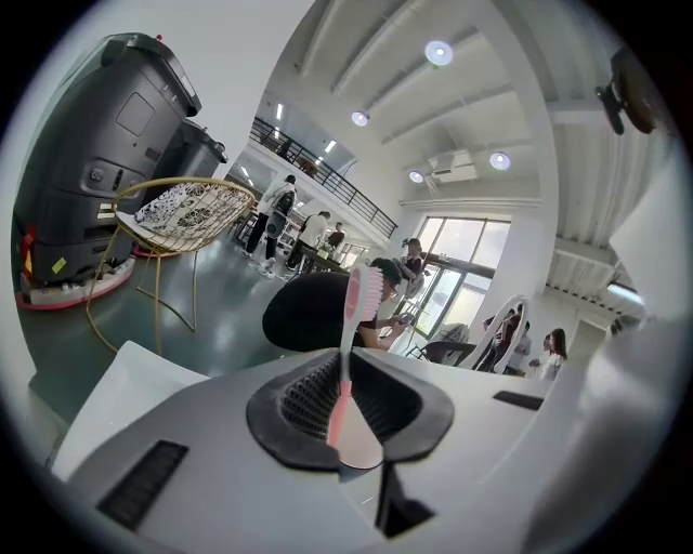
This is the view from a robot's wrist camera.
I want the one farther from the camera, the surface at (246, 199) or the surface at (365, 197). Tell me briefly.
The surface at (365, 197) is farther.
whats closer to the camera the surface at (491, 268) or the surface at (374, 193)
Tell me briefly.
The surface at (491, 268) is in front.
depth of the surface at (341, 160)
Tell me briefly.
Estimated at 20.4 ft.
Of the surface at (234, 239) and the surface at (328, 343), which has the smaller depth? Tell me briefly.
The surface at (328, 343) is closest.
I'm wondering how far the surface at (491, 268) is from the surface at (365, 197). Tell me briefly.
I get 16.2 ft.
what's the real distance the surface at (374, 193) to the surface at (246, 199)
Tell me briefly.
Approximately 22.1 ft.
